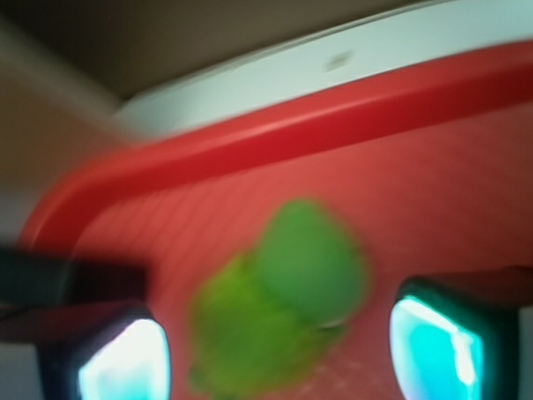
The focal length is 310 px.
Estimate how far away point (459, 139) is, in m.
0.11
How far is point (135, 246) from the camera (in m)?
0.13
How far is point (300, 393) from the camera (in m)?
0.10
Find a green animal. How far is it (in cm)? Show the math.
Location: (280, 297)
Endpoints: (196, 389), (351, 237)
Apparent size = √((351 − 196)² + (389 − 237)²) = 217 px
Physical size ≈ 8.2 cm
Distance = focal length × physical size ÷ apparent size = 310 × 8.2 ÷ 217 = 11.7 cm
